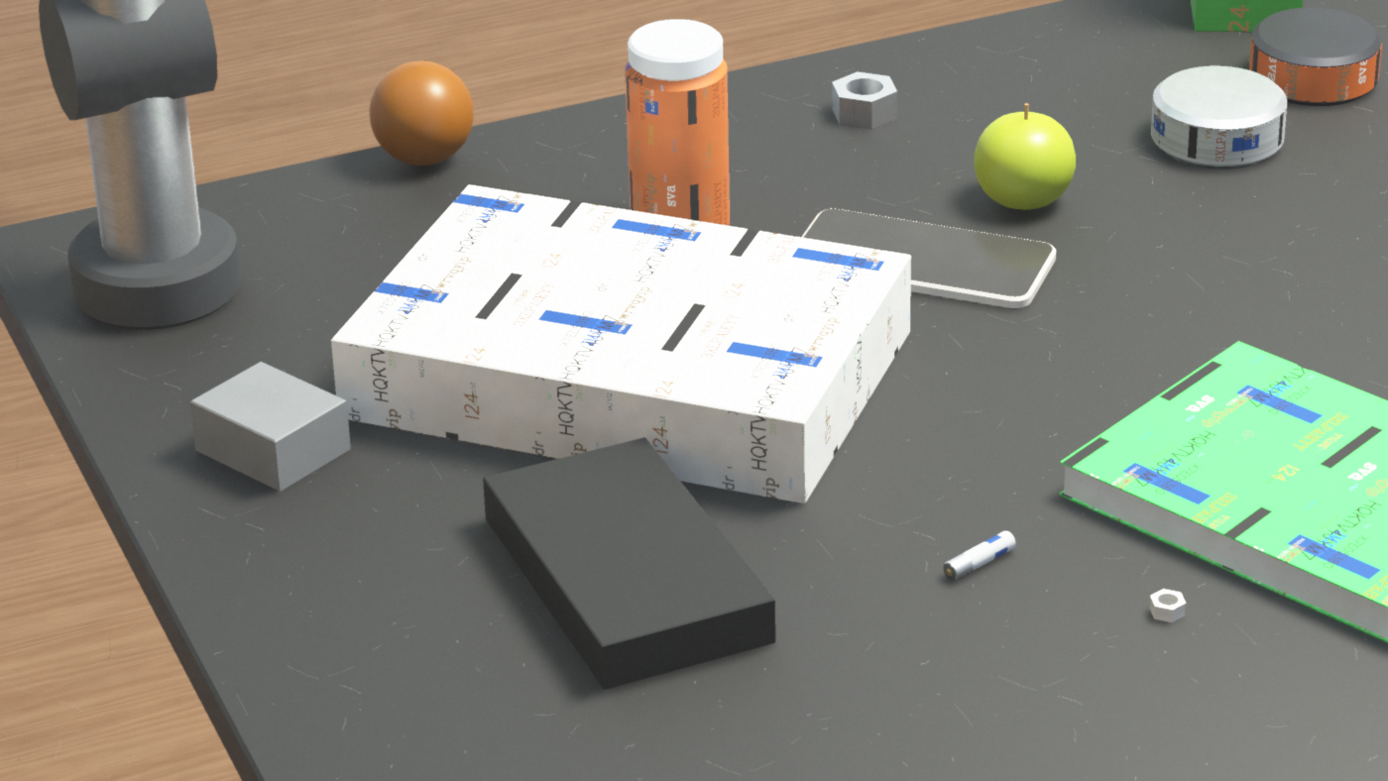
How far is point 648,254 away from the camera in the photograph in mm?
1984

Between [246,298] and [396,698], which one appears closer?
[396,698]

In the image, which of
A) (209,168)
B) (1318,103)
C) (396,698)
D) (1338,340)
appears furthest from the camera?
(209,168)

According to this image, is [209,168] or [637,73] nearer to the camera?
[637,73]

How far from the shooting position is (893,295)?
1.955 metres

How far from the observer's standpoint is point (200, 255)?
2.031 meters

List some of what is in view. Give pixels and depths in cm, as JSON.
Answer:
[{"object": "can", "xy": [1317, 55], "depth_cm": 222.7}, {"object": "nut", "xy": [1167, 606], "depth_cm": 174.9}]

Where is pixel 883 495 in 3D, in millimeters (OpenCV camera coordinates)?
(103, 57, 1858)

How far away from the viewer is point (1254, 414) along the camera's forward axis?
187.9 cm

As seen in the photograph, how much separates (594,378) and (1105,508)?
0.941 feet

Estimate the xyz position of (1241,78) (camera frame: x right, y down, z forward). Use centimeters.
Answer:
(35.3, -20.1, 220.0)

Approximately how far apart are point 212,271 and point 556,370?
0.265m

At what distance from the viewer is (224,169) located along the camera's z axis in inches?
145.13

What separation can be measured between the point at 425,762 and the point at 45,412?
1685mm

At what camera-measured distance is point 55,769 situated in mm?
2795

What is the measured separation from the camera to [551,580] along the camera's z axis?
1753 millimetres

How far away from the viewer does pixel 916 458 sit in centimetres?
188.9

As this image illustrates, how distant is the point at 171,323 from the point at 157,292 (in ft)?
0.075
